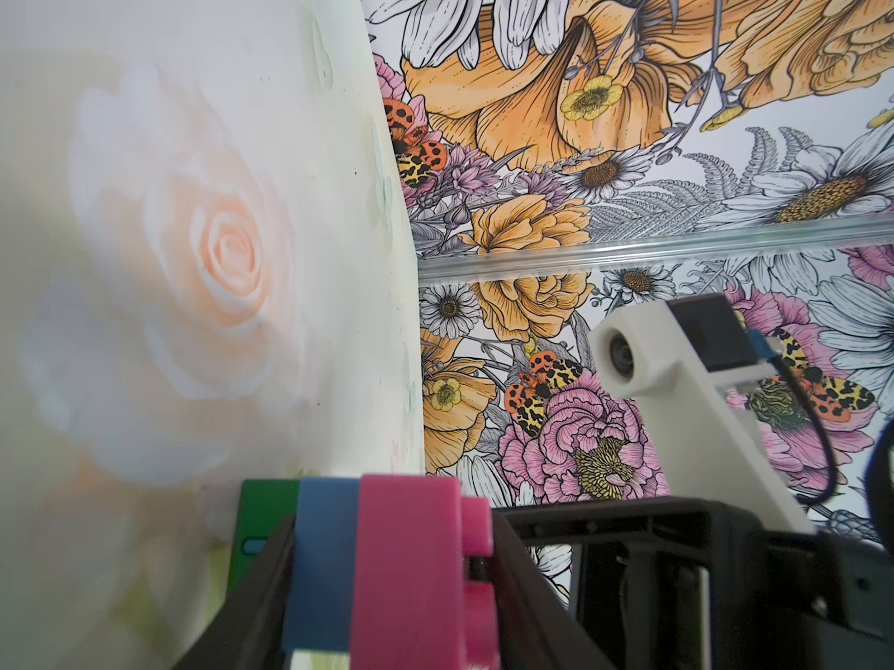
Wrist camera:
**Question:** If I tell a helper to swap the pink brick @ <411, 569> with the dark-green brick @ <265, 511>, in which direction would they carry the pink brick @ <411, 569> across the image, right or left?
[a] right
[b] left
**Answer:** [b] left

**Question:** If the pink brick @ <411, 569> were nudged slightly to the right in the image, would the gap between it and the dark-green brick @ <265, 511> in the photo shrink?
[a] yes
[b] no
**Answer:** [b] no

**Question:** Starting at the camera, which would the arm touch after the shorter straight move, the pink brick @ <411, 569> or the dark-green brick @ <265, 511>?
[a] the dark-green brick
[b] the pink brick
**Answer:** [b] the pink brick

